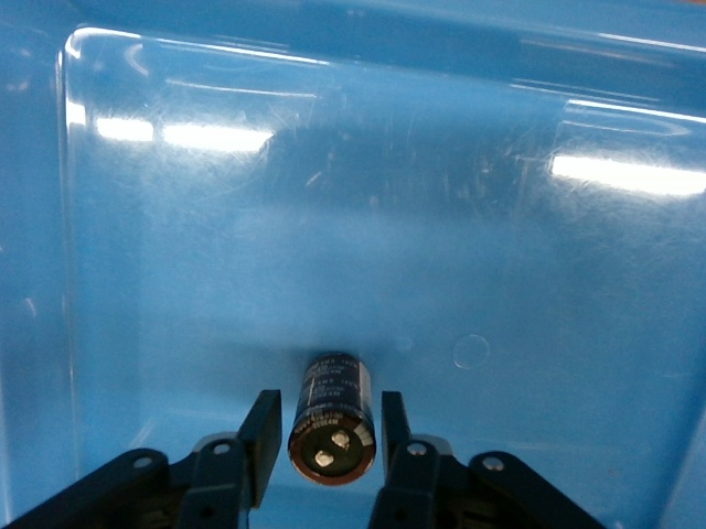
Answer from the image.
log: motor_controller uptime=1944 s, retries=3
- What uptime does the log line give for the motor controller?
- The log line gives an uptime of 1944 s.
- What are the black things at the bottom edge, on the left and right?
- The gripper's fingers.
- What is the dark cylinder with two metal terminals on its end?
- A capacitor.
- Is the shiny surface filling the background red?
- No, it's blue.
- i need the depth for the blue tray @ x=330, y=198
Round it. Say it as you would aloud.
- seventeen centimetres
- I need to know which is nearer the camera, the capacitor @ x=330, y=429 or the spot at pixel x=153, y=381.
- the capacitor @ x=330, y=429
